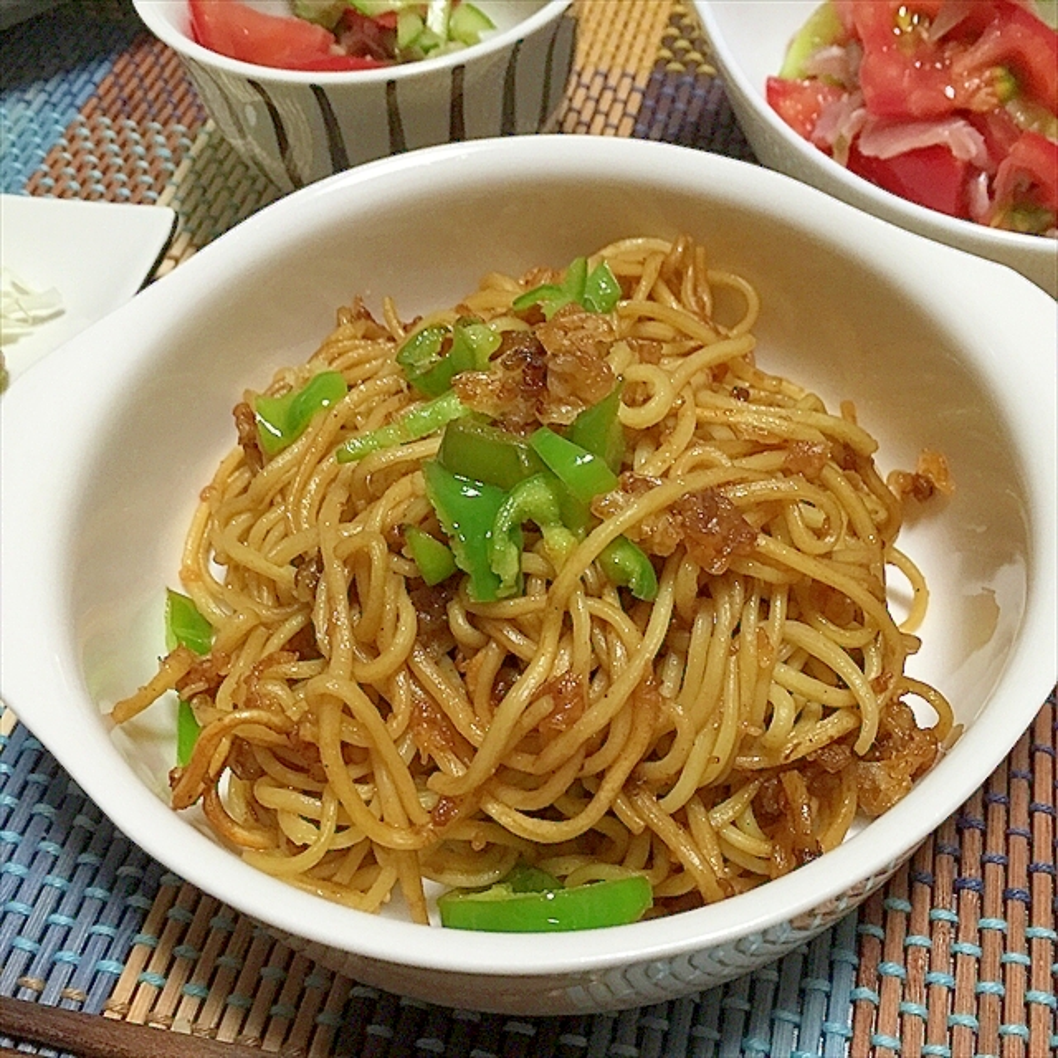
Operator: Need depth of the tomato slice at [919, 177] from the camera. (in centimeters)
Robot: around 39.1 centimeters
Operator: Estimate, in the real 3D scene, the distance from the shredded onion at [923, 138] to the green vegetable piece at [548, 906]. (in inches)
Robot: around 7.7 inches
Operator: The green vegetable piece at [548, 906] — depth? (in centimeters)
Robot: around 29.5 centimeters
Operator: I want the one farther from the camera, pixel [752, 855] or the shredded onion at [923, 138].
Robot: the shredded onion at [923, 138]
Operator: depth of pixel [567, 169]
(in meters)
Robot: around 0.363 meters
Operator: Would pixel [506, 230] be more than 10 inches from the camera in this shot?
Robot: yep
